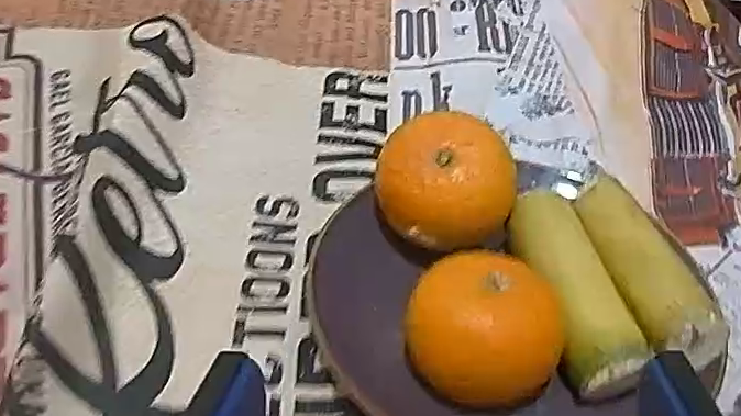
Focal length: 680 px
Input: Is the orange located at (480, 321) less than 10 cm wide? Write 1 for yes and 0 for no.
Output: 1
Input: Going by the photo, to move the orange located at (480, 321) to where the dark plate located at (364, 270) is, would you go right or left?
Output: left
